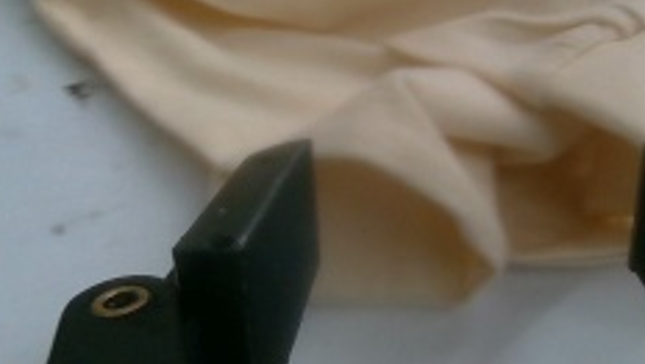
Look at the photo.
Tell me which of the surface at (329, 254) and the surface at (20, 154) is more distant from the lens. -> The surface at (20, 154)
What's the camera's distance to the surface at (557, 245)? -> 15.9 cm
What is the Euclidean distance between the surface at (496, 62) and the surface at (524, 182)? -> 3.5 cm
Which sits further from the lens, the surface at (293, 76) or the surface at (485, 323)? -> The surface at (293, 76)
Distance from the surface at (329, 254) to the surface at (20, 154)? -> 7.9 cm
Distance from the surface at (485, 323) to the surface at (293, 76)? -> 8.6 cm
